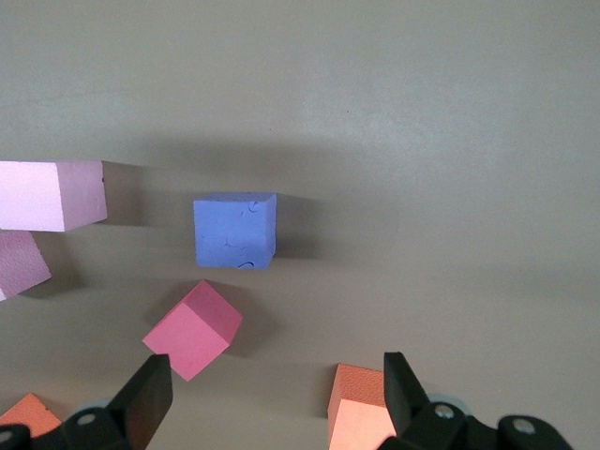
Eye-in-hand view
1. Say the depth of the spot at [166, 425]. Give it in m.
about 0.426 m
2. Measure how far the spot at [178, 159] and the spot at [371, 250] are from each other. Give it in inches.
about 8.3 in
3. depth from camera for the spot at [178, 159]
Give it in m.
about 0.356 m
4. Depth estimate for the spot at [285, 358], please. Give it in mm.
about 397 mm
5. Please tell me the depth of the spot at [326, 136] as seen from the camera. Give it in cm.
about 34.3 cm
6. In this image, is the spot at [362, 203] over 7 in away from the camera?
yes
